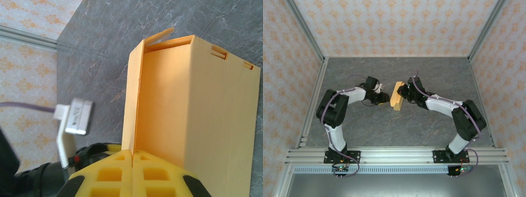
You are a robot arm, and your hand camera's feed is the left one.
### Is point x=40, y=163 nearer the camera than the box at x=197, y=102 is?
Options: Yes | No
No

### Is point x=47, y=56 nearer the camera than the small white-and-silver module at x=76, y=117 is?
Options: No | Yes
No

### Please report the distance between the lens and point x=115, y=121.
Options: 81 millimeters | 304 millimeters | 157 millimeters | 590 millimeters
304 millimeters

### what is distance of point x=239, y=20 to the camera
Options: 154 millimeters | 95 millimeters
154 millimeters

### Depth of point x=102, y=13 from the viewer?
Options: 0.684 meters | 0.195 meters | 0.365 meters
0.365 meters

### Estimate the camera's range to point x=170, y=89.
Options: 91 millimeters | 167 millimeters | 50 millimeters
91 millimeters

